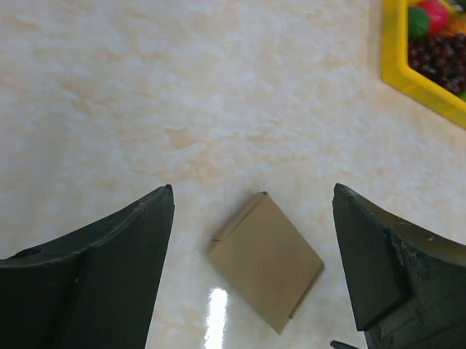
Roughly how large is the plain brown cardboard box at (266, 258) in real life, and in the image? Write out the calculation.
Physical size ≈ 13.2 cm
Edges: (230, 219), (303, 298)
Size in the image = √((303 − 230)² + (298 − 219)²) = 108 px
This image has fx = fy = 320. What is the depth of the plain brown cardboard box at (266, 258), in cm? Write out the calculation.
Distance = focal length × physical size ÷ size in the image = 320 × 13.2 ÷ 108 = 39.1 cm
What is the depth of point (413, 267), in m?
0.073
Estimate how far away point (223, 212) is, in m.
0.400
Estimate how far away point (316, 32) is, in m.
0.562
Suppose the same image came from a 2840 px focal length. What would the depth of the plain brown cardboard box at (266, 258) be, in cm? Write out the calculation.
Distance = focal length × physical size ÷ size in the image = 2840 × 13.2 ÷ 108 = 347.1 cm
